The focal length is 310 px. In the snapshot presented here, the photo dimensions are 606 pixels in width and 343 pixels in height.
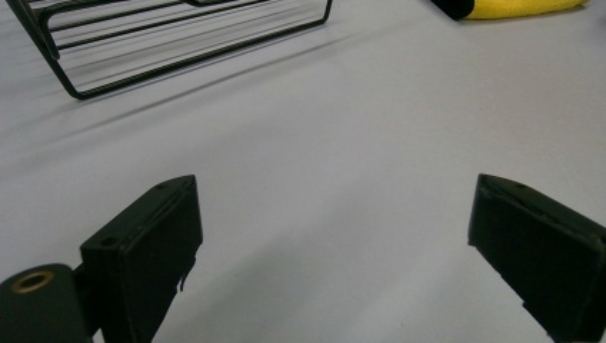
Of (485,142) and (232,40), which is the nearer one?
(485,142)

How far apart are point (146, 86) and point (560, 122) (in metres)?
0.291

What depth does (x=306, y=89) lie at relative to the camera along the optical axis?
0.213 meters

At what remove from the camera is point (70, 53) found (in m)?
0.207

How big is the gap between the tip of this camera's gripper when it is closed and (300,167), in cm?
6.1

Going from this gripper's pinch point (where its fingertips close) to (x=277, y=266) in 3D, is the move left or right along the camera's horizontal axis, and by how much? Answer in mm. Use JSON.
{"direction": "left", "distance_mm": 21}

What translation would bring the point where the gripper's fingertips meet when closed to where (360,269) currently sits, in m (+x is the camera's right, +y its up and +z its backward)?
(0.017, -0.037, -0.029)

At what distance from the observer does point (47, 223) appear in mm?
137

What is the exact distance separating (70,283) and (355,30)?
0.269 metres

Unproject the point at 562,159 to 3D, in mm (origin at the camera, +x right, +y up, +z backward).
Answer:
(170, 8, -201)

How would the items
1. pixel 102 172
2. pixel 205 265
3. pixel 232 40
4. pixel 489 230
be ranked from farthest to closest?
1. pixel 232 40
2. pixel 102 172
3. pixel 205 265
4. pixel 489 230

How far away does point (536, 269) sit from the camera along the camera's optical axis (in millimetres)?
71

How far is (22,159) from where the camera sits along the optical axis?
0.155m

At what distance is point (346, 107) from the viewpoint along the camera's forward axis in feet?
0.678

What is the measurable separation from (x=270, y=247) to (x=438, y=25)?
27.0cm

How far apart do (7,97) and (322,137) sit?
184mm

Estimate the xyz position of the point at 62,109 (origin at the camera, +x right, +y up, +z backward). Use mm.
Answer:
(-139, 36, -178)

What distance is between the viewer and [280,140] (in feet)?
0.600

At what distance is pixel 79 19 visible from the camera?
0.230 metres

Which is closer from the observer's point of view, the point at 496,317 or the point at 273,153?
the point at 496,317

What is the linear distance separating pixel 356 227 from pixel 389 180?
0.123 ft

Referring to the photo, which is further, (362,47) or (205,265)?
(362,47)

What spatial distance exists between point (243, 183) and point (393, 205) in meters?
0.080

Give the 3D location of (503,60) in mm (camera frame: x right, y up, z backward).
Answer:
(174, 97, -268)

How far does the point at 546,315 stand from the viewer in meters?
0.069

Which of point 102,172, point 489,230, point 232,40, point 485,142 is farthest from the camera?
point 232,40

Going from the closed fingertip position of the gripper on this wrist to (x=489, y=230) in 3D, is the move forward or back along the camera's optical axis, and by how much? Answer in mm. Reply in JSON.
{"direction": "back", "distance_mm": 29}
